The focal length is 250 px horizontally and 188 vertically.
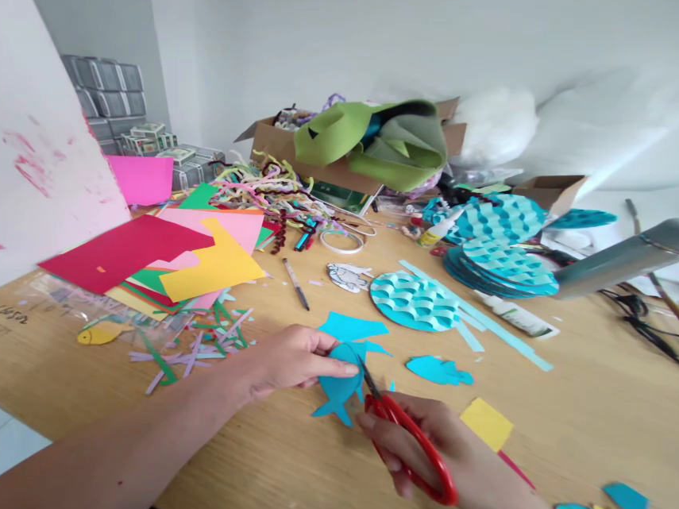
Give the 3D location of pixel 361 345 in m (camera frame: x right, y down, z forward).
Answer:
(0.019, 0.118, 0.252)

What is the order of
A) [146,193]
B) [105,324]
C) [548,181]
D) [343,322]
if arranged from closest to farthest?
[105,324]
[343,322]
[146,193]
[548,181]

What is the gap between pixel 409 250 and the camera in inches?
23.44

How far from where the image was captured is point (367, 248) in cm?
54.7

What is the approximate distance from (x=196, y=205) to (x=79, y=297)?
30.5 cm

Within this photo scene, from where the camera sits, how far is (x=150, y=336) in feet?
0.794

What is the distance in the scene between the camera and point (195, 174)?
52.0 centimetres

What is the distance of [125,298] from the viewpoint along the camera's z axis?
26.5cm

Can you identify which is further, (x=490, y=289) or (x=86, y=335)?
(x=490, y=289)

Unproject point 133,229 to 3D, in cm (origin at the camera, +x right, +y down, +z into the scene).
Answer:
(-36.0, -6.4, 36.3)

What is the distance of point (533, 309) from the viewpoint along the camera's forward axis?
568 mm

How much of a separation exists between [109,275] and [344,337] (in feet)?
1.160

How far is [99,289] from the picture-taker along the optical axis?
259 millimetres

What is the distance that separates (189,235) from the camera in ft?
1.283

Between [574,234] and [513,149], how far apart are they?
0.320 m

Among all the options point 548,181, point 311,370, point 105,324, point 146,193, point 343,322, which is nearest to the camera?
point 311,370

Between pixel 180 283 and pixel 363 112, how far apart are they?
1.428 feet

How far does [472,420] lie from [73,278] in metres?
0.549

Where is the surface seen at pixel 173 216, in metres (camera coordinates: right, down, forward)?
(-0.315, -0.102, 0.418)

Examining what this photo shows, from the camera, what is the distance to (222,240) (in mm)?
406

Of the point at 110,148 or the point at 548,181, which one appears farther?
the point at 548,181

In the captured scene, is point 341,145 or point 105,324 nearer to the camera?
point 105,324

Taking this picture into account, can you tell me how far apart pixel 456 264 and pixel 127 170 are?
77.7cm
